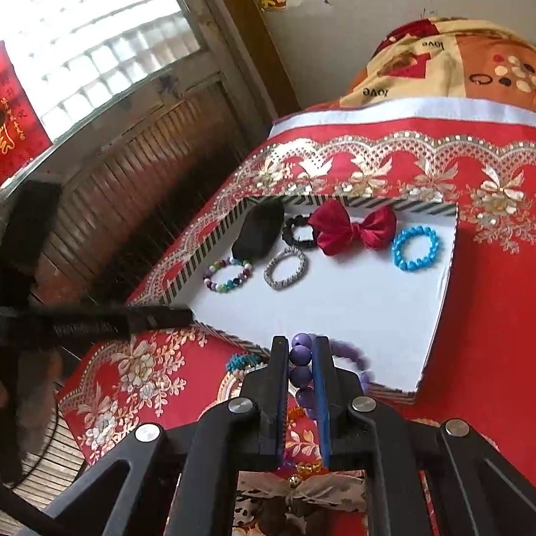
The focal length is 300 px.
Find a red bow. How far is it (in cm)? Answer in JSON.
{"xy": [335, 231], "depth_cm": 36.8}
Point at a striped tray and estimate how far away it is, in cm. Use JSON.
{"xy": [354, 297], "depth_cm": 31.6}
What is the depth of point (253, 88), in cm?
78.1
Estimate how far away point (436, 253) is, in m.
0.311
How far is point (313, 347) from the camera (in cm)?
11.8
